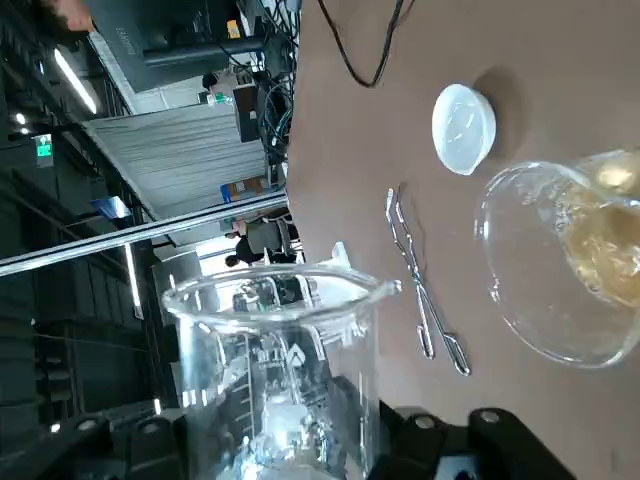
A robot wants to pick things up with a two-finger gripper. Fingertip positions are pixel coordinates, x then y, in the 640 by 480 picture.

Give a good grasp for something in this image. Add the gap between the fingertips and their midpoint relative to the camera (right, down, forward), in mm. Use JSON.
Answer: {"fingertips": [[469, 67], [484, 183]], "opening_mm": 89, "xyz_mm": [121, -89, 300]}

